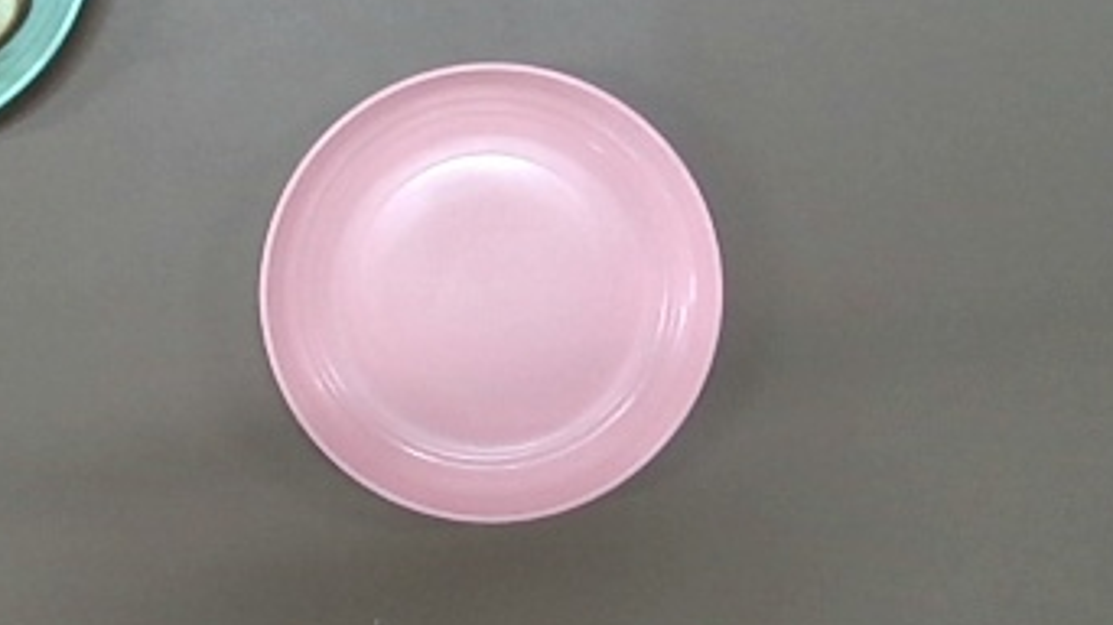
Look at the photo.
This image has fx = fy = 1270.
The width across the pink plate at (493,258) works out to 0.197 meters.
